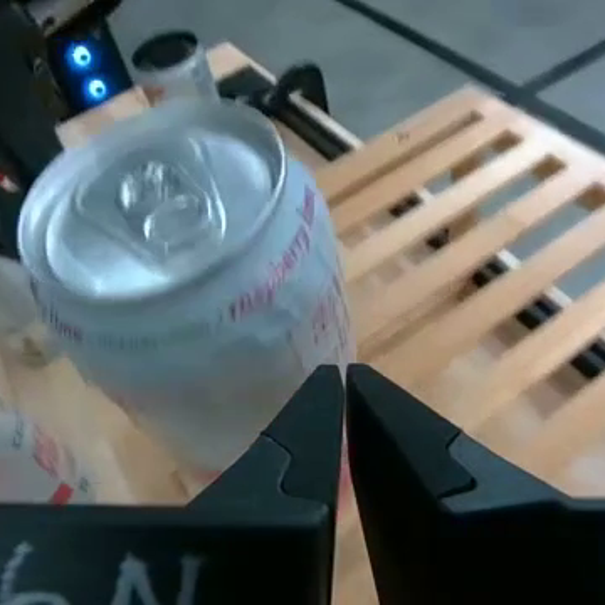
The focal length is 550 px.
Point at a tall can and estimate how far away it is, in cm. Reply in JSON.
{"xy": [180, 259], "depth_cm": 10.0}
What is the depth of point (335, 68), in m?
2.153
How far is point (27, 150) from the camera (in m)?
0.155
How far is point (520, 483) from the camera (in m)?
0.062
